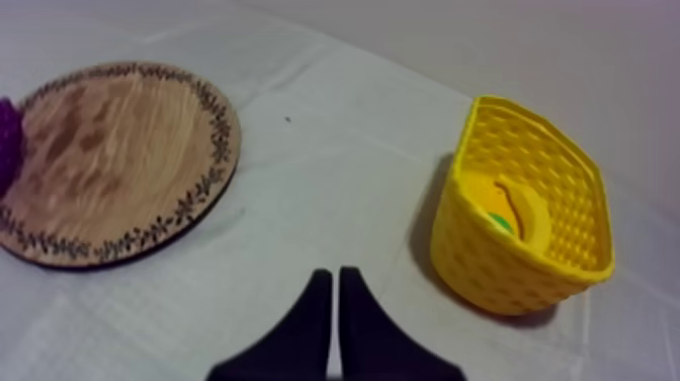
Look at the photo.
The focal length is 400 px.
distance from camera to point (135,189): 0.33 m
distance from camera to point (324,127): 0.46 m
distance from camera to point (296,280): 0.32 m
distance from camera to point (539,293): 0.29 m
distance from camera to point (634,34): 0.45 m
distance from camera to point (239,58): 0.51 m
